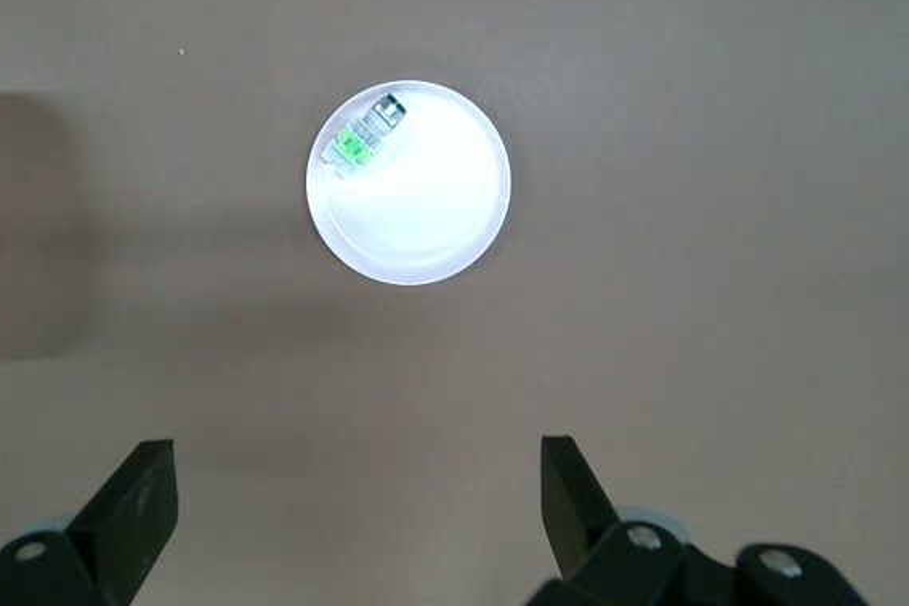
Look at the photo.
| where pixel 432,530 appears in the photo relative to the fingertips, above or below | below |
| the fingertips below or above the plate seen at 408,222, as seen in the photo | below |
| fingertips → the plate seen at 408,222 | 0.42 m |
